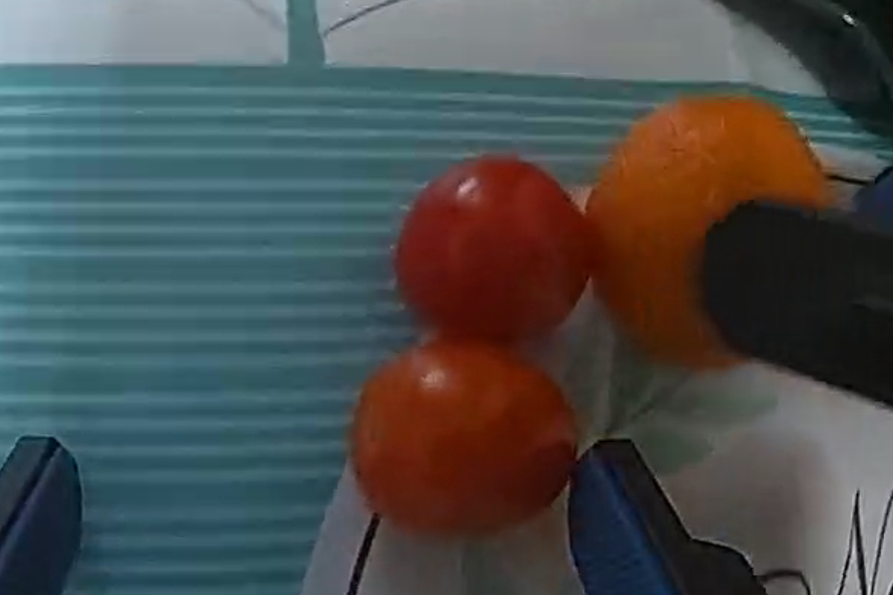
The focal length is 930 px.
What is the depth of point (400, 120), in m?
0.15
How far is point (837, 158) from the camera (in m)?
0.17
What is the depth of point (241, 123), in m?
0.15
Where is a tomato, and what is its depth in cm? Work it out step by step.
Pixel: (465, 441)
Endpoints: (350, 438), (577, 438)
Size in pixels = 577 - 350 = 227 px
True size ≈ 3.0 cm
Distance = focal length × true size / size in pixels = 930 × 3.0 / 227 = 12.3 cm
